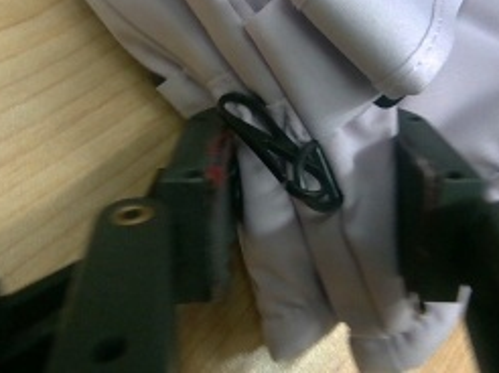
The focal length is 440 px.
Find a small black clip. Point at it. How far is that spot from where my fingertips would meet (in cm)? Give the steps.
Where the fingertips would meet: at (301, 155), depth ≈ 11.2 cm
Small black clip: at (295, 163), depth ≈ 8.6 cm
Ahead = object depth - fingertip depth = 8.6 - 11.2 = -2.6 cm
Right of the fingertips ≈ -0.4 cm
Down from the fingertips ≈ 0.0 cm
Straight-line distance = √(ahead² + right² + down²) = √((-2.6)² + (-0.4)² + 0.0²) = 2.6 cm
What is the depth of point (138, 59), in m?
0.12
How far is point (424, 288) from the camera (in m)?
0.08
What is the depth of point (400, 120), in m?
0.09
